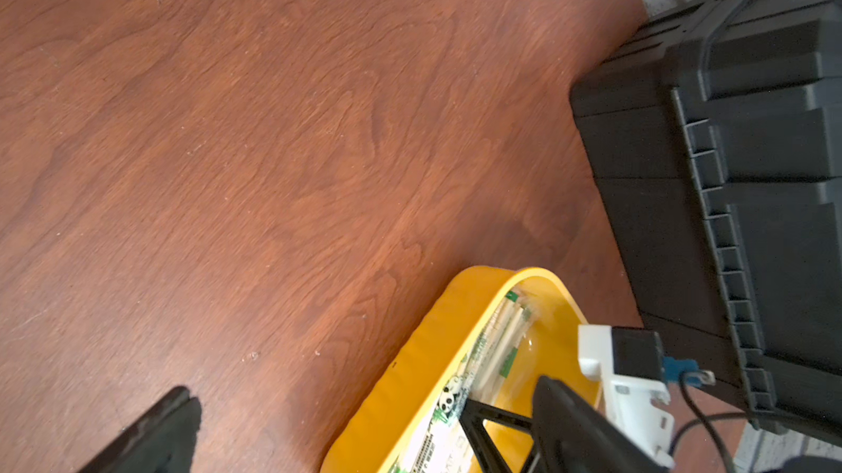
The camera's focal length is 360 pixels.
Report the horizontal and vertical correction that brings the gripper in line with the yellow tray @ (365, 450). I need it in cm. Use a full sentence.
The lateral and vertical move bringing the gripper in line with the yellow tray is 0.5 centimeters to the left and 16.1 centimeters down.
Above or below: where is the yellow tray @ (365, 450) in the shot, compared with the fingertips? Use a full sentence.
The yellow tray @ (365, 450) appears below the fingertips in the shot.
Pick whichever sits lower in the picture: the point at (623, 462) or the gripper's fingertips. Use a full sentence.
In the picture, the point at (623, 462) appears lower than the gripper's fingertips.
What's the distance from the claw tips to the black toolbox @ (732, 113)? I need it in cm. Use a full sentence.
The black toolbox sits 32.8 centimeters from the gripper's fingertips.
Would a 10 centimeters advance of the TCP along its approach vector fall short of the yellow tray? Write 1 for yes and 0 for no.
0
